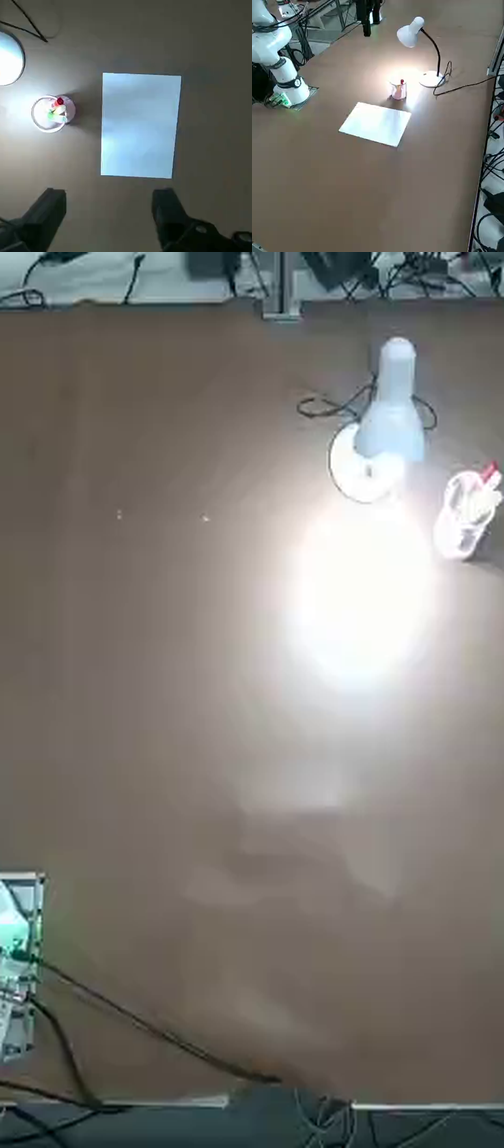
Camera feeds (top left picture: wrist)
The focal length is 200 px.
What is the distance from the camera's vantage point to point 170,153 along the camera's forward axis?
59.2 centimetres

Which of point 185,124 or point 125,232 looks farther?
point 125,232

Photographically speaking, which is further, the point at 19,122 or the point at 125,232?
the point at 125,232

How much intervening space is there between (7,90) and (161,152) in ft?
1.544

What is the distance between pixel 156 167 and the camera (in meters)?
0.600

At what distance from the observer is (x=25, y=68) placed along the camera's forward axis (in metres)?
0.549

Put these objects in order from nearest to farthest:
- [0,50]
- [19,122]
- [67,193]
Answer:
[0,50] → [19,122] → [67,193]

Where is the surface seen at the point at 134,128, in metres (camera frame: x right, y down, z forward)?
(0.025, 0.008, 0.578)

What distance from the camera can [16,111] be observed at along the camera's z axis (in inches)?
22.47

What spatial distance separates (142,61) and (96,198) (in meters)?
0.424

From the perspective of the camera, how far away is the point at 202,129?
1.896 feet

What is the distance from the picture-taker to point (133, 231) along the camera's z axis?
25.27 inches

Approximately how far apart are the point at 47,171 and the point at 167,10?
55.6 centimetres

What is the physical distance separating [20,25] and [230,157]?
68.6 centimetres

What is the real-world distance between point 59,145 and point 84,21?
1.131ft

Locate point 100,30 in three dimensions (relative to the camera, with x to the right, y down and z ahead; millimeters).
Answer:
(-65, -249, 530)

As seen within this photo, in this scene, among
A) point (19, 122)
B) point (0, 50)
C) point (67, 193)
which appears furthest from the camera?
point (67, 193)

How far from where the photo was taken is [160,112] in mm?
569

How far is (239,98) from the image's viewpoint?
56.1 cm

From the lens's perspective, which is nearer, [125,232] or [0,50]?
[0,50]

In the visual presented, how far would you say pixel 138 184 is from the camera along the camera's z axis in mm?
610

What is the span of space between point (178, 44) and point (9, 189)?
2.131 ft

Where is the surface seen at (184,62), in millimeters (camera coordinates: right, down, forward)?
(155, -169, 544)
